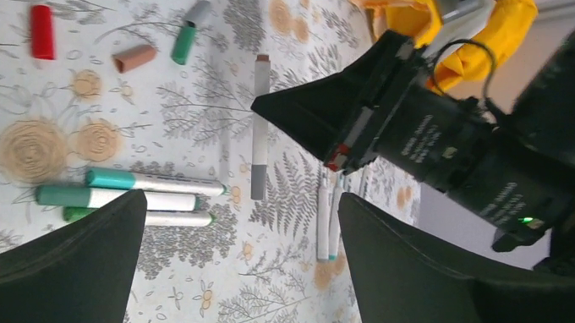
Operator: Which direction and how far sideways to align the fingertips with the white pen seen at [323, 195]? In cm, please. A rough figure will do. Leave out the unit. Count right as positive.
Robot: 9
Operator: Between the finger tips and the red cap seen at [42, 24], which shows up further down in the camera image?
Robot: The finger tips.
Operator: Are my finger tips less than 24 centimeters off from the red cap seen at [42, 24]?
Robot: Yes.
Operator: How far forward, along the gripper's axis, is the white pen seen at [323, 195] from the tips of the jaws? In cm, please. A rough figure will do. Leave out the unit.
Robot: 17
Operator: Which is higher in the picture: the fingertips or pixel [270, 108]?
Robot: Pixel [270, 108].
